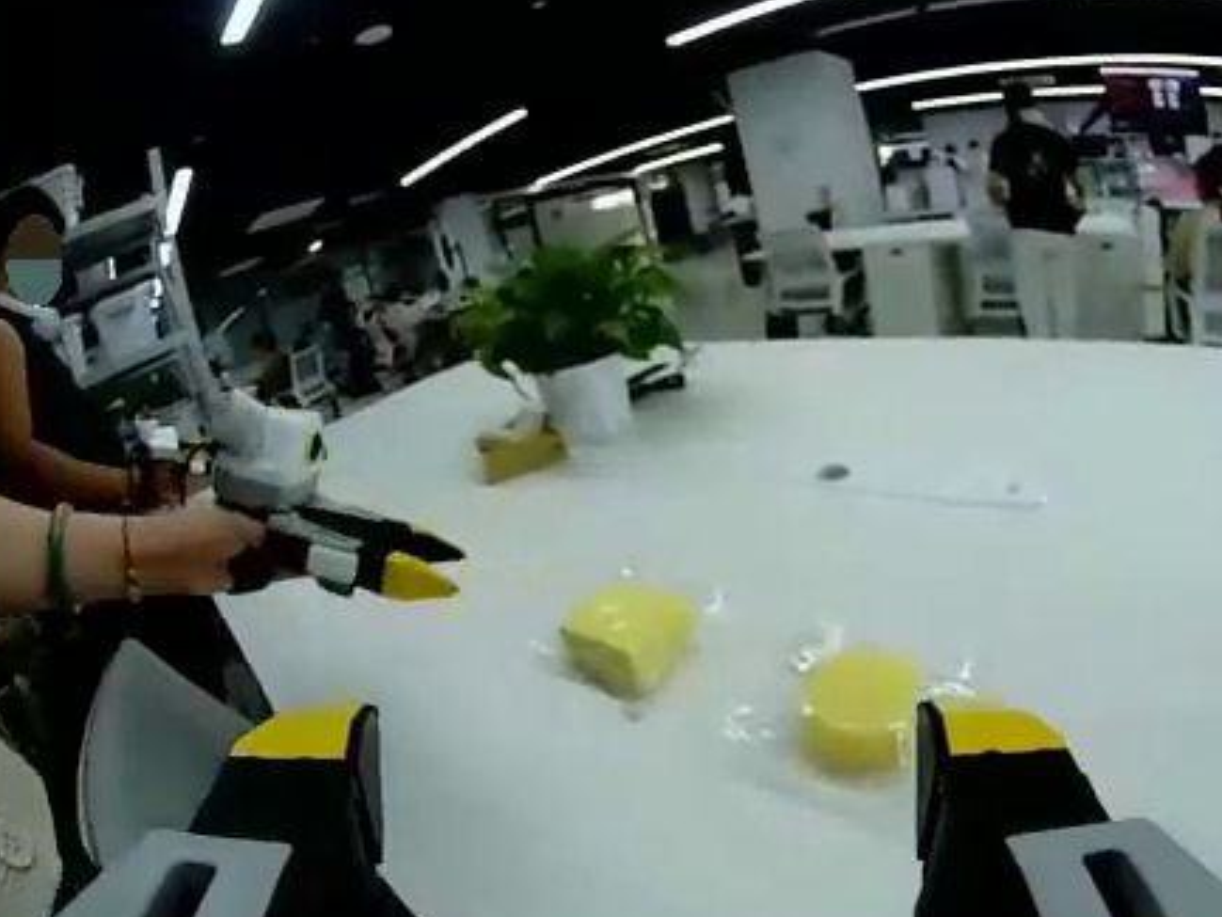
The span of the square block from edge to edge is 4 in.
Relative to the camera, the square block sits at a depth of 17 in.
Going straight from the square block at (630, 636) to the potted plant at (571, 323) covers 22 in.
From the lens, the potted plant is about 34 in away.
